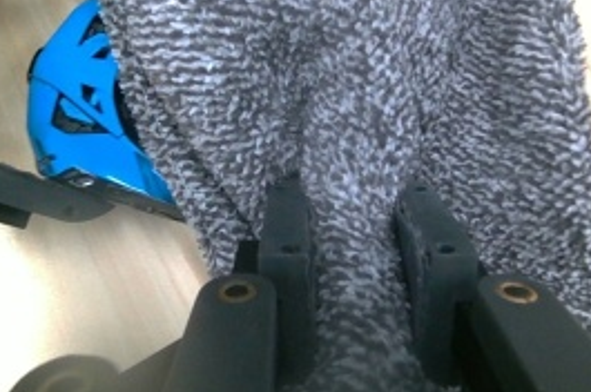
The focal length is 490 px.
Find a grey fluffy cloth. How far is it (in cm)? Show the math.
Position in the image: (369, 63)
Endpoints: (186, 216), (588, 98)
Span in the image = √((588 − 186)² + (216 − 98)²) = 419 px
Actual span ≈ 8.7 cm
Depth = focal length × actual span / span in the image = 490 × 8.7 / 419 = 10.2 cm
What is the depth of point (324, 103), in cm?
9.7
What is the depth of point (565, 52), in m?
0.101
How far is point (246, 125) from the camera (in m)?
0.095
